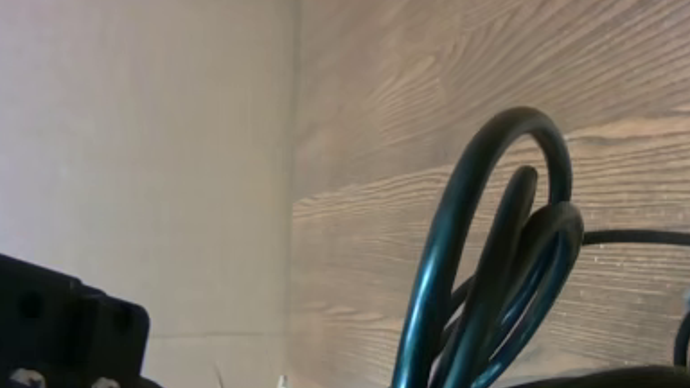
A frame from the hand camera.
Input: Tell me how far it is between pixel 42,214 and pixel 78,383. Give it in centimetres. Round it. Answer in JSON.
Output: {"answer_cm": 80}
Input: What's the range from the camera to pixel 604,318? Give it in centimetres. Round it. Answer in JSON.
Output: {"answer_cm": 37}
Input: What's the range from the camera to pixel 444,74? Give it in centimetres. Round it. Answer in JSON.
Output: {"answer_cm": 59}
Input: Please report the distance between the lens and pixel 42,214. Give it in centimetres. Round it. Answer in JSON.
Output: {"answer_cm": 87}
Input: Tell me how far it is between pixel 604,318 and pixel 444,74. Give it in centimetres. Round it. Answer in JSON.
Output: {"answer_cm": 31}
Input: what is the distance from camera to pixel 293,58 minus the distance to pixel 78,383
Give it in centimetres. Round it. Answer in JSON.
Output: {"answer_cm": 90}
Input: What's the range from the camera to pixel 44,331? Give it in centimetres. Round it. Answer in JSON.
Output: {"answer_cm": 16}
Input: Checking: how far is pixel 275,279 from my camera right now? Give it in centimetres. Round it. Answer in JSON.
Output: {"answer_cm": 100}
